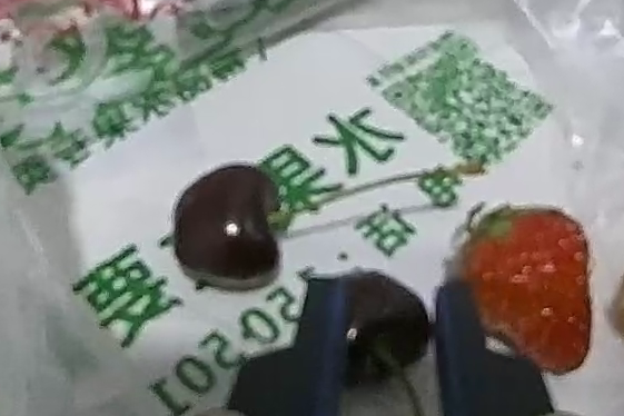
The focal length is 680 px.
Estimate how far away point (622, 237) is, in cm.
18.4
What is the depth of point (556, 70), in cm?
22.4
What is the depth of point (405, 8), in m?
0.239
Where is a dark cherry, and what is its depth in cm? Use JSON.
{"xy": [224, 239], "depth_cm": 14.4}
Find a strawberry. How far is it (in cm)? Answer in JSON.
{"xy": [521, 259], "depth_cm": 14.1}
